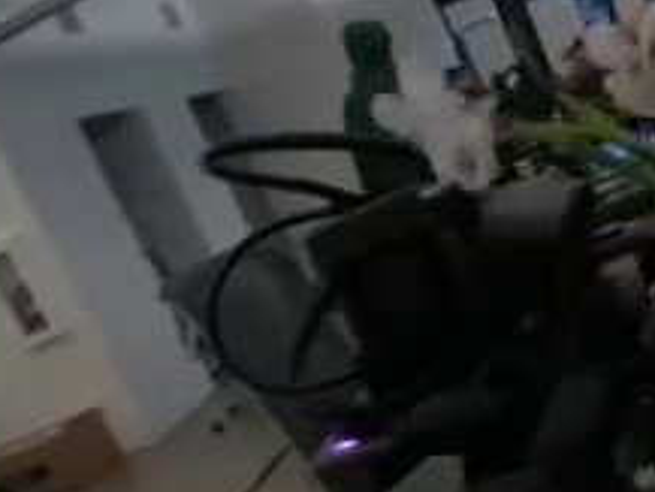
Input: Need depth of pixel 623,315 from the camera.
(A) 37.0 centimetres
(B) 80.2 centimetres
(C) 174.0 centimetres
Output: (A)
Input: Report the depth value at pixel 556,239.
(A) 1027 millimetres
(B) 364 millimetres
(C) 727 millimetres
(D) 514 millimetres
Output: (B)
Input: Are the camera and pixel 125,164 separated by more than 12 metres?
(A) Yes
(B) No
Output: (B)
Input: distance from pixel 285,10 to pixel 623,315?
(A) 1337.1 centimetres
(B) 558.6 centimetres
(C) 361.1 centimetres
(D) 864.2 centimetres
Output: (B)
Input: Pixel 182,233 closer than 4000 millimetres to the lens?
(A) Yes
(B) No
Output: (B)
